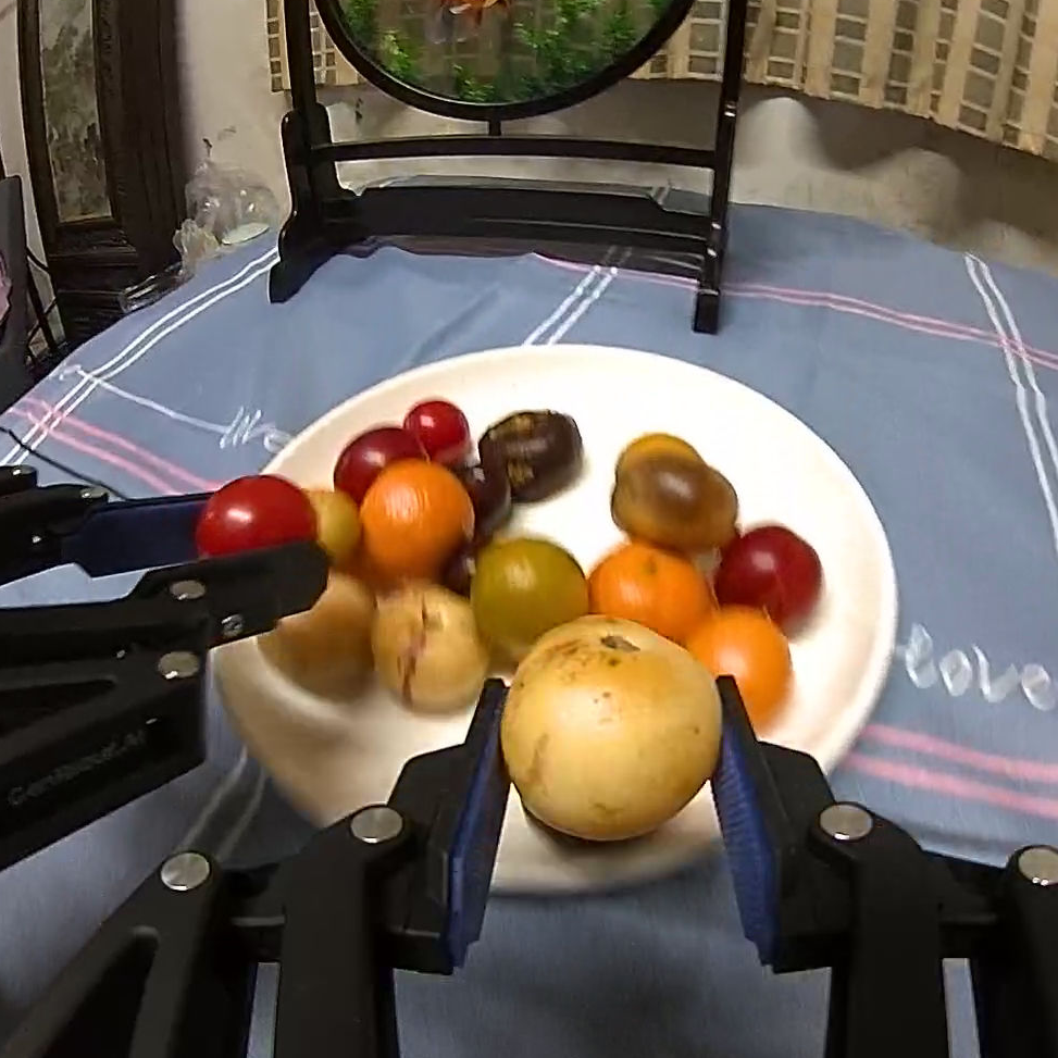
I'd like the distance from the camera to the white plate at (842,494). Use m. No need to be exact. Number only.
0.26
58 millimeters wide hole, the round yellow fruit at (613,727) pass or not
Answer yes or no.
Yes
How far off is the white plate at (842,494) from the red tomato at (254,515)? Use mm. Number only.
213
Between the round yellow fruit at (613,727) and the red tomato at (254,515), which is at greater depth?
red tomato
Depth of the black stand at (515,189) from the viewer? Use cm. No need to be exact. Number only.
46
